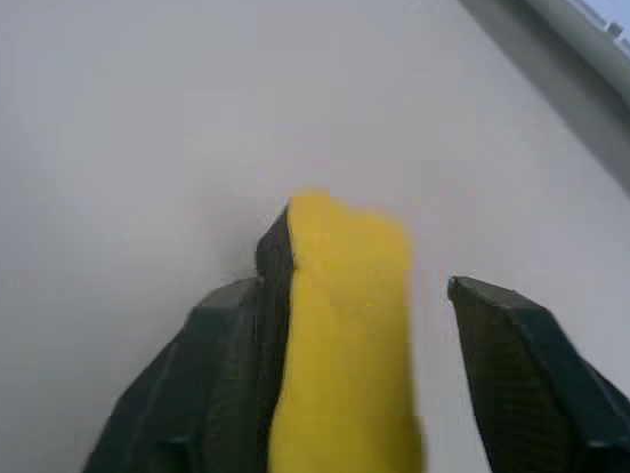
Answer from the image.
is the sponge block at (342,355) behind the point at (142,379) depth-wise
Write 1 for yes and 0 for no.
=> 1
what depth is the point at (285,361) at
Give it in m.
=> 0.086 m.
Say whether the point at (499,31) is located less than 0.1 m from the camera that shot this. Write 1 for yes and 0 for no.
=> 0
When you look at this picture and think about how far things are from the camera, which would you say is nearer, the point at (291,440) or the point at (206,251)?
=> The point at (291,440).
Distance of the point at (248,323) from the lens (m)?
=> 0.084 m.
